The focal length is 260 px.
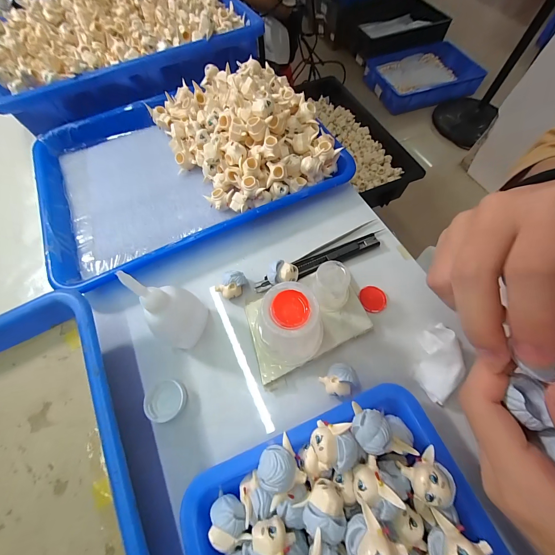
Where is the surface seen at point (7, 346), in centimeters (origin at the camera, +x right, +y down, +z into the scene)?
(-21.5, 5.4, 20.6)

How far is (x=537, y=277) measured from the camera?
0.10 m

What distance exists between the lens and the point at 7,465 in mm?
184

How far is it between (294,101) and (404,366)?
299 millimetres

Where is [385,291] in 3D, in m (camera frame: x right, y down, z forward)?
(0.105, 0.013, 0.250)

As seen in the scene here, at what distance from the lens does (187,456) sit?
0.641 feet

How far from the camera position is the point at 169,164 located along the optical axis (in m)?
0.32

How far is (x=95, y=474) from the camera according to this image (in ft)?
0.59

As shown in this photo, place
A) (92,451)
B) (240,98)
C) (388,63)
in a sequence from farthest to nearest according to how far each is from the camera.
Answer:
(388,63)
(240,98)
(92,451)

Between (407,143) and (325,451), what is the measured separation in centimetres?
171.2

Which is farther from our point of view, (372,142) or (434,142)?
(434,142)

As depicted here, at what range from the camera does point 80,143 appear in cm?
33.3

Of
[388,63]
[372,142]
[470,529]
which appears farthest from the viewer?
[388,63]

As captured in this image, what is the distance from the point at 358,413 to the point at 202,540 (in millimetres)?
124

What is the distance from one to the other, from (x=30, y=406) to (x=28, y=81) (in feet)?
1.24

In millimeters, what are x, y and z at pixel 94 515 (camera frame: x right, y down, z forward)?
(-120, 156, 174)

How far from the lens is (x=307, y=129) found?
11.71 inches

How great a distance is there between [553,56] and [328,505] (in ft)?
4.79

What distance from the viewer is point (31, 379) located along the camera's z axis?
203mm

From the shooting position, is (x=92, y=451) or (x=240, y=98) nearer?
(x=92, y=451)

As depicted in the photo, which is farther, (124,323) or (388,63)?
(388,63)

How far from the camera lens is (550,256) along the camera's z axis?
99 millimetres

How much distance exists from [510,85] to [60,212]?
1.95m
